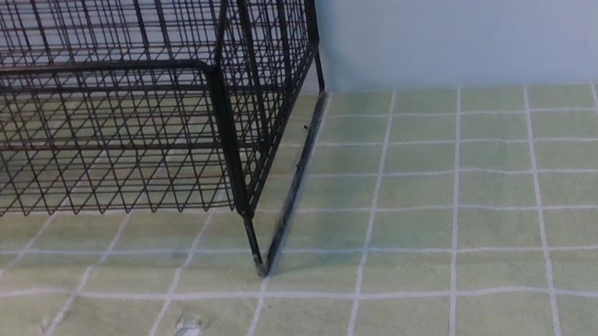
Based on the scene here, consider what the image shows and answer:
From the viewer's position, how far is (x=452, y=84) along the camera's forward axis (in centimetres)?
63.7

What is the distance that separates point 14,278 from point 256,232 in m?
0.136

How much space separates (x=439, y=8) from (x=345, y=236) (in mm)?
245

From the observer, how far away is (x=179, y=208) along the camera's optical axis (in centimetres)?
49.3

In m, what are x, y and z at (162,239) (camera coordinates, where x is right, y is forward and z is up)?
(-0.081, 0.470, -0.043)

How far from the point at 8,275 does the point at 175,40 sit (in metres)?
0.265

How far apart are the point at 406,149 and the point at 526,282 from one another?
0.172 meters

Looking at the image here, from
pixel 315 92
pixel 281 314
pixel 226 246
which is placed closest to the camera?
pixel 281 314

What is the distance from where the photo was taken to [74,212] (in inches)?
19.64

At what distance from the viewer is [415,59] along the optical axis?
0.634 meters

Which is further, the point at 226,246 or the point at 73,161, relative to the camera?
the point at 73,161

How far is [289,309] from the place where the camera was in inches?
15.65

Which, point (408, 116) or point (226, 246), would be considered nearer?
point (226, 246)

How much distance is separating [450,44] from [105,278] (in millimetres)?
335

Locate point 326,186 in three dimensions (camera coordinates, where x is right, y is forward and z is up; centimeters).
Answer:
(1.8, 50.8, -1.2)

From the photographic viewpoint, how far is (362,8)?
0.620 m

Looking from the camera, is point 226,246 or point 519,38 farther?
point 519,38

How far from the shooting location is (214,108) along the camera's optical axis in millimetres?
381

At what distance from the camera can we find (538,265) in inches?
15.99

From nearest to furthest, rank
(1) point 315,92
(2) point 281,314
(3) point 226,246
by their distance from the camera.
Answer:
(2) point 281,314, (3) point 226,246, (1) point 315,92

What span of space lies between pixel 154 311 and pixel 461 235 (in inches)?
6.94

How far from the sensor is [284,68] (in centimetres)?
55.3

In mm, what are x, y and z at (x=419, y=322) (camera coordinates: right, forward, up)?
(60, 376, -77)
